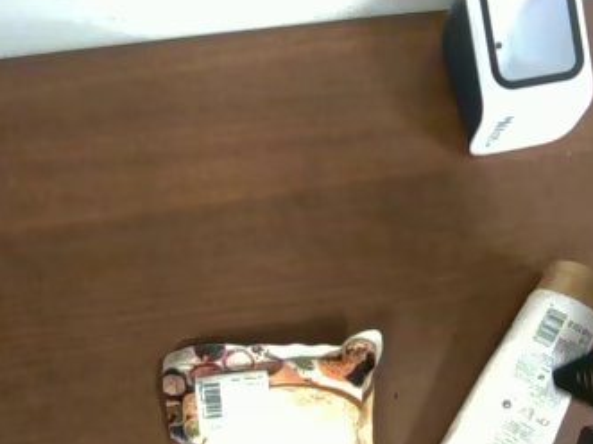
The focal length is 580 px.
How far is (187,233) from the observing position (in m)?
0.440

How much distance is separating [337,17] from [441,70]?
100 millimetres

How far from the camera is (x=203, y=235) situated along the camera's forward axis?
44.1 cm

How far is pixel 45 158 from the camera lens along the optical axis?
0.451 meters

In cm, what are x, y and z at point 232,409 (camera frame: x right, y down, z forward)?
(-4.3, 12.4, 37.9)

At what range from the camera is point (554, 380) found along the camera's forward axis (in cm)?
37.1

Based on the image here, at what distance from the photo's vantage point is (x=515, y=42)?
0.431m

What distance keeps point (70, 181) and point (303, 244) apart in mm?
185

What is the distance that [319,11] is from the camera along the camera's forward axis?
19.67 inches

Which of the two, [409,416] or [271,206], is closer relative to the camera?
[409,416]

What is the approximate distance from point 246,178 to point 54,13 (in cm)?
19.1

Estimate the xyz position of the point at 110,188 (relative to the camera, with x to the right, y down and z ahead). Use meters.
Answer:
(-0.143, -0.025, 0.447)

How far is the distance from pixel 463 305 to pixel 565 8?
23.0 centimetres

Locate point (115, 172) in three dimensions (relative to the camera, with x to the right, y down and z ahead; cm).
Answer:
(-14.0, -3.8, 45.2)

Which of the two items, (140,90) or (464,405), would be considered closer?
(464,405)

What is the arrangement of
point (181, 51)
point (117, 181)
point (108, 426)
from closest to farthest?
point (108, 426), point (117, 181), point (181, 51)

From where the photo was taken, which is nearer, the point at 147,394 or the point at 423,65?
the point at 147,394

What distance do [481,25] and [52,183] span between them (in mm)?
338

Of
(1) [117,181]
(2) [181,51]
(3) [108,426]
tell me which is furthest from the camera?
(2) [181,51]

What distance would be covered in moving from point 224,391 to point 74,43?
1.011 ft

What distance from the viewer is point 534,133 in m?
0.468

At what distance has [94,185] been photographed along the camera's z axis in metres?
0.447

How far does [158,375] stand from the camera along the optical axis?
40.4cm
